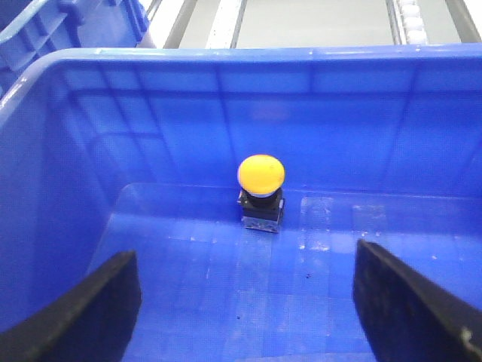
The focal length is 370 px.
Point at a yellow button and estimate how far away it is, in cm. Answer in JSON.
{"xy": [260, 173], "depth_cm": 30.2}
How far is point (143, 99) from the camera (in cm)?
30.8
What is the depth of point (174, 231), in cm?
36.6
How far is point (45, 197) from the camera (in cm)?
29.2
